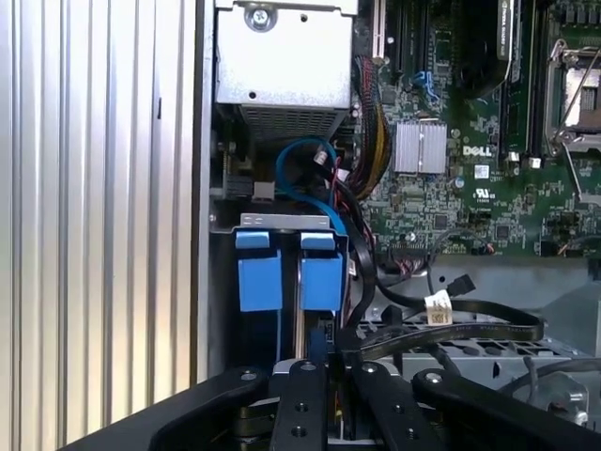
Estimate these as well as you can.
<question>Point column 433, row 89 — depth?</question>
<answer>31.6 cm</answer>
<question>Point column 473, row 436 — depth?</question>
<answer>9.3 cm</answer>
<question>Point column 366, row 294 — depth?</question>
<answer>22.0 cm</answer>
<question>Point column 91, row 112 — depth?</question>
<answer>32.2 cm</answer>
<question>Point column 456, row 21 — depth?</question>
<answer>31.4 cm</answer>
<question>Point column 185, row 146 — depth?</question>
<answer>32.9 cm</answer>
